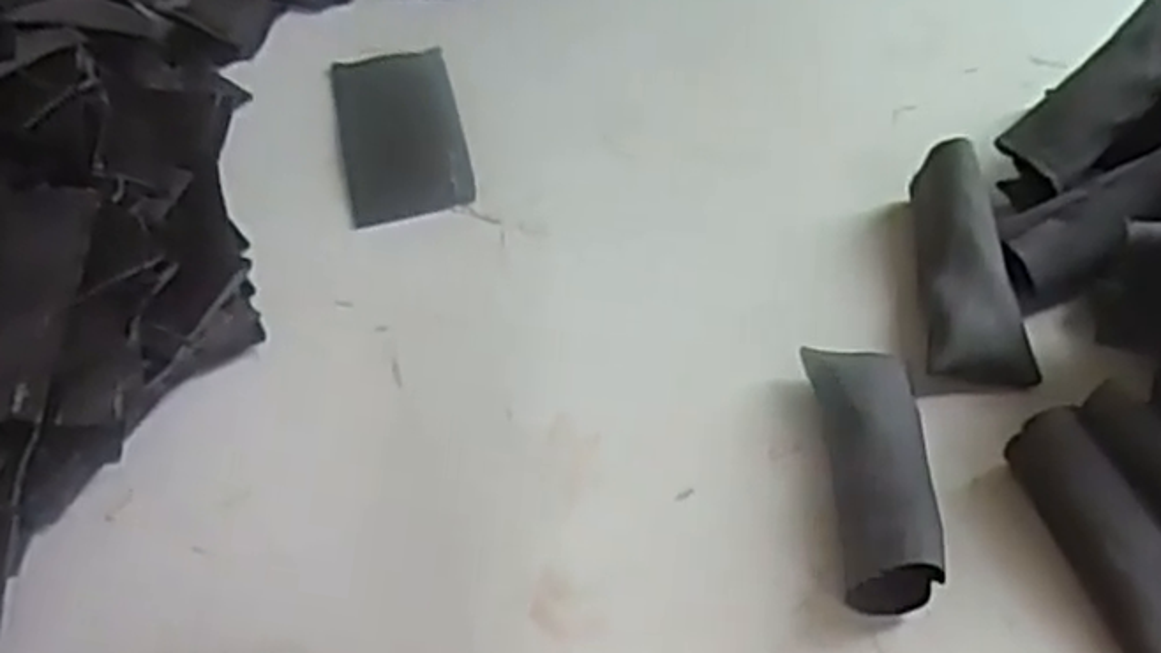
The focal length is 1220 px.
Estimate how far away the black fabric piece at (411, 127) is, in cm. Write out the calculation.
Edges: (386, 55), (414, 217)
Actual span ≈ 7.8 cm
Apparent span = sqrt((414 - 386)^2 + (217 - 55)^2) = 164 px
Distance from the camera = focal length * actual span / apparent span = 1220 * 7.8 / 164 = 58.0 cm
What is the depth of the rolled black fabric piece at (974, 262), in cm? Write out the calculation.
Edges: (941, 142), (1010, 387)
Actual span ≈ 10.1 cm
Apparent span = sqrt((1010 - 941)^2 + (387 - 142)^2) = 255 px
Distance from the camera = focal length * actual span / apparent span = 1220 * 10.1 / 255 = 48.3 cm
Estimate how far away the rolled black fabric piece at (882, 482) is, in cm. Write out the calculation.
Edges: (853, 352), (900, 615)
Actual span ≈ 9.5 cm
Apparent span = sqrt((900 - 853)^2 + (615 - 352)^2) = 267 px
Distance from the camera = focal length * actual span / apparent span = 1220 * 9.5 / 267 = 43.4 cm
